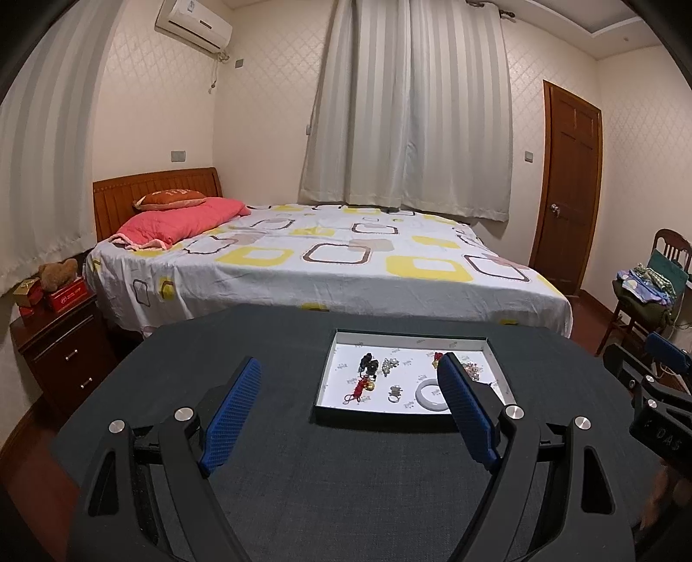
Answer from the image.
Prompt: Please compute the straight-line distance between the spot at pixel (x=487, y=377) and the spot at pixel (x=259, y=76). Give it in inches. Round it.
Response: 102

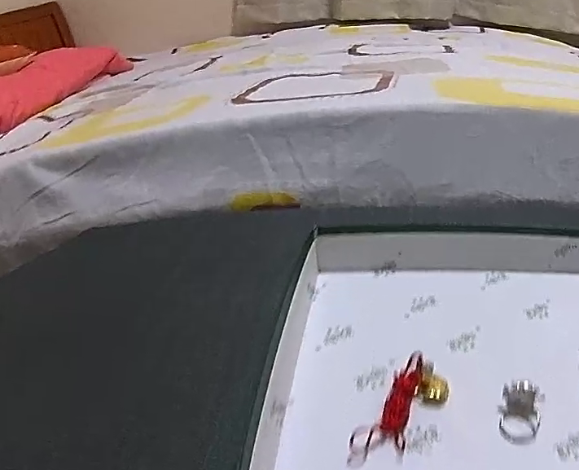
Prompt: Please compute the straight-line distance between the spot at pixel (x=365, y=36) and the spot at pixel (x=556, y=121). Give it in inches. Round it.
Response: 40

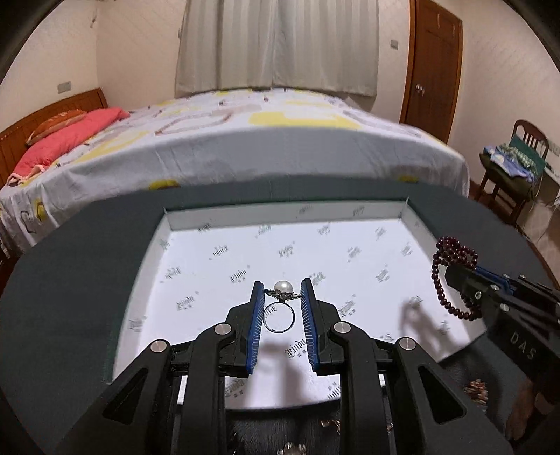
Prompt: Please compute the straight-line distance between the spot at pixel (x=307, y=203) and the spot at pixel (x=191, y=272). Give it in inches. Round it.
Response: 6

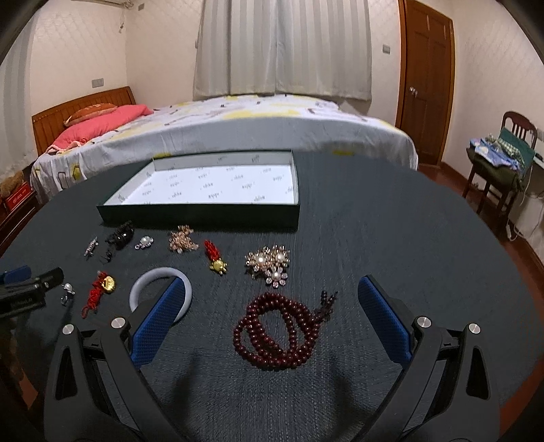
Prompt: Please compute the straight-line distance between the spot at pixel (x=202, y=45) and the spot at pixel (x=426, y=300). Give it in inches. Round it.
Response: 89

